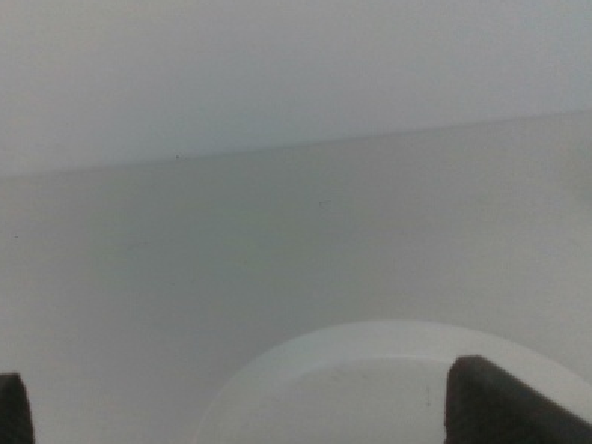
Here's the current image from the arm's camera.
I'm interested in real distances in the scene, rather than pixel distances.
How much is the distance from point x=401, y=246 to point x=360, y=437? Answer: 189 millimeters
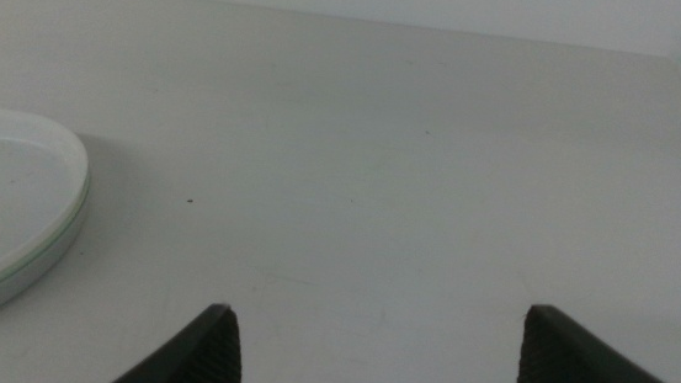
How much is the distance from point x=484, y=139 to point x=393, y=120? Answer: 73 millimeters
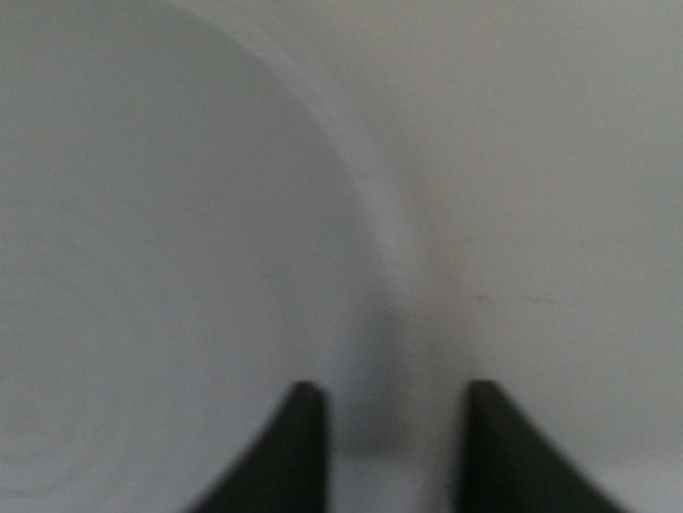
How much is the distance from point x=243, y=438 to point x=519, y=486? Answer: 66 millimeters
